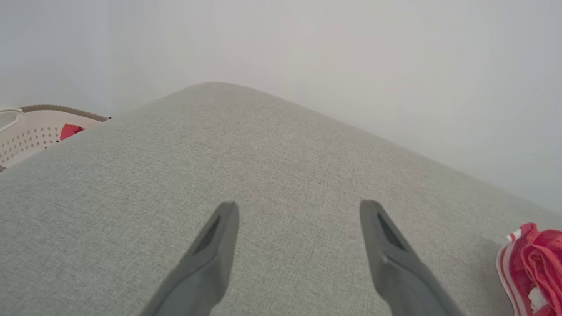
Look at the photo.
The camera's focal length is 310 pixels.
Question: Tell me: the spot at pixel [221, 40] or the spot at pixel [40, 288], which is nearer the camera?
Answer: spot at pixel [40, 288]

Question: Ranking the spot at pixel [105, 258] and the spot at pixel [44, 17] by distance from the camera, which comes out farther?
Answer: spot at pixel [44, 17]

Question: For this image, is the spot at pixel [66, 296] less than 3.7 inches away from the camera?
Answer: no

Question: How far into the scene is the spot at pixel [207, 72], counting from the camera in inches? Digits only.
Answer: 32.0

